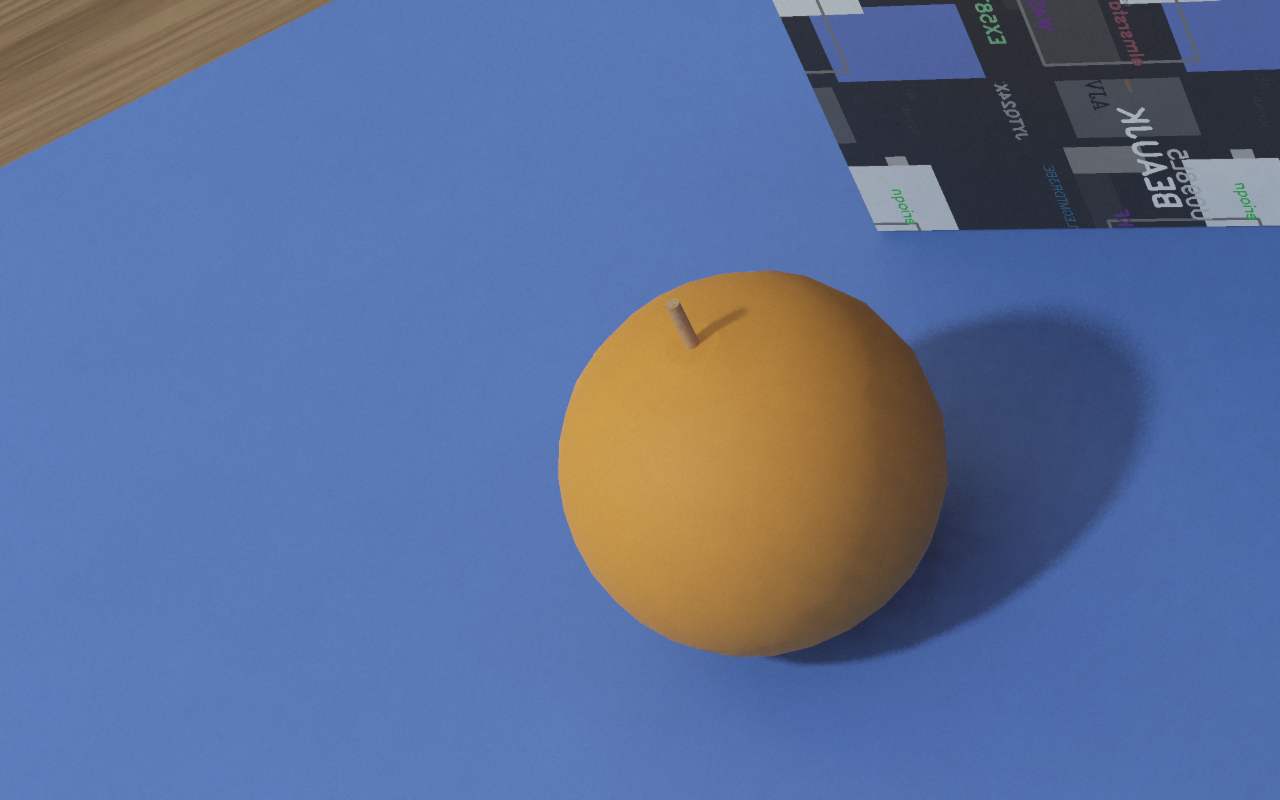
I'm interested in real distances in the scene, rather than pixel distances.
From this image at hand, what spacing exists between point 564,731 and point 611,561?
46mm

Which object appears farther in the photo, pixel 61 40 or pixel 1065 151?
pixel 61 40

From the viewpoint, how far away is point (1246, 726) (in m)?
0.80

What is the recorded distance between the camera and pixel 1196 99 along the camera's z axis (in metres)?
0.86

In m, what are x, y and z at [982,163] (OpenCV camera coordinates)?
(0.064, -0.044, 0.892)

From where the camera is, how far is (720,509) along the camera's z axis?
0.81 m

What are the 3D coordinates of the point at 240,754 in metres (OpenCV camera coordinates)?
(-0.074, 0.065, 0.883)

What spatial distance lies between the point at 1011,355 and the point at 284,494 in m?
0.15

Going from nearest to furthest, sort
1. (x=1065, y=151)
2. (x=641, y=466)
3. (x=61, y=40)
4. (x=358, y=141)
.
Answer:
(x=641, y=466)
(x=1065, y=151)
(x=358, y=141)
(x=61, y=40)

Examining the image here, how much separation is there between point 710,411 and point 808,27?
9.9 cm

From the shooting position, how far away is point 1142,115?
2.848 ft

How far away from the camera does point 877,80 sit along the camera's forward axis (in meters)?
0.88

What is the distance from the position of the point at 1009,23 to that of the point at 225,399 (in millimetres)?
188

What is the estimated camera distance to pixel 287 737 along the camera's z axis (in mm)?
882

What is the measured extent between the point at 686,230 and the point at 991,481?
0.10 meters

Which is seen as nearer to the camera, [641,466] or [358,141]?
[641,466]

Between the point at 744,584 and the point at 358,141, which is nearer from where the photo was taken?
the point at 744,584

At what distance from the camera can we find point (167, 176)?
1.01 meters

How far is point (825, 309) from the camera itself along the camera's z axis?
0.82m

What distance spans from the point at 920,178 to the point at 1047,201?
0.03 meters

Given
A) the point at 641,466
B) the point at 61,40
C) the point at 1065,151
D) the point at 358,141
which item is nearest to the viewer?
the point at 641,466

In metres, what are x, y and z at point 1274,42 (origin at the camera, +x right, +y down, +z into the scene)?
(0.112, -0.063, 0.843)

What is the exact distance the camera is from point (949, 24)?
86.5 centimetres
